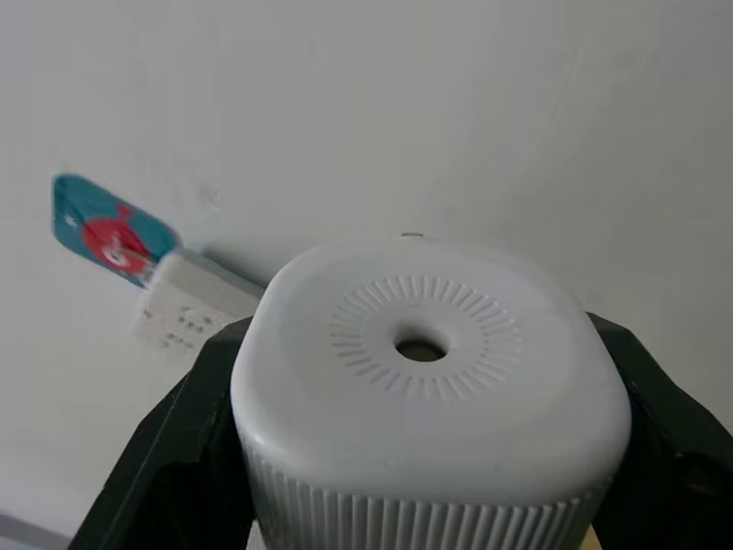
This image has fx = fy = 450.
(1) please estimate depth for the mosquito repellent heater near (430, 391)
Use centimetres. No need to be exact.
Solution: 6
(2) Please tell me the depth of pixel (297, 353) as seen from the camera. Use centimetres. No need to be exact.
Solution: 6
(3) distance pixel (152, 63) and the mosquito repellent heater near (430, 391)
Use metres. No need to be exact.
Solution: 0.26
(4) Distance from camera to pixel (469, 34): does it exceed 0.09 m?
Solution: Yes.
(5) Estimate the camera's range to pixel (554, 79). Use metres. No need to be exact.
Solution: 0.21
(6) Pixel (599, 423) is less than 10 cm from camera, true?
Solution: Yes.
